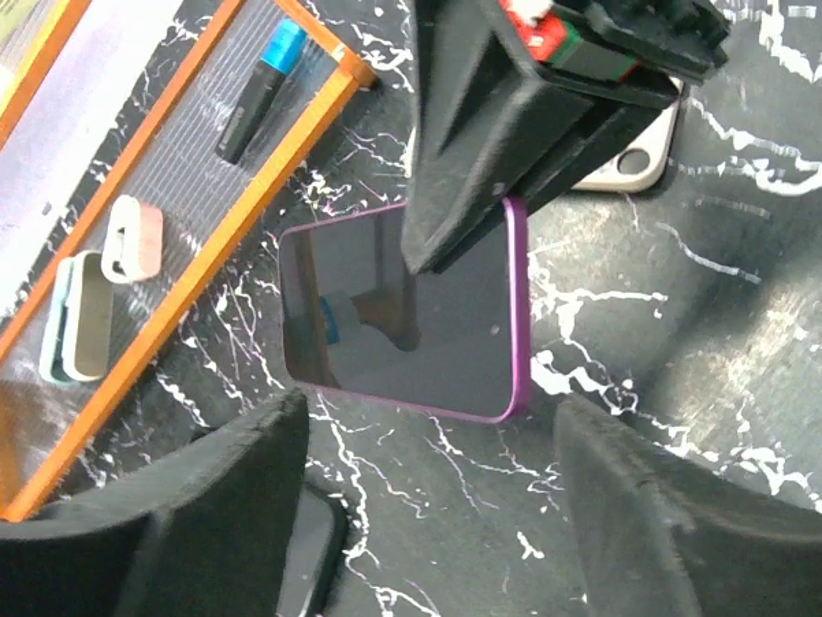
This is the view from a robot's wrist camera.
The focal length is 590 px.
### Would the tool's pointing direction hit within 2 cm of the phone at (404, 338)?
Nope

### how far in front of the tool tip is the phone at (404, 338), along the approach
Measure in centimeters.
Close to 4.9 cm.

### How far away from the fingertips is the beige case at (629, 174)? Measure in centimeters.
approx 19.4 cm

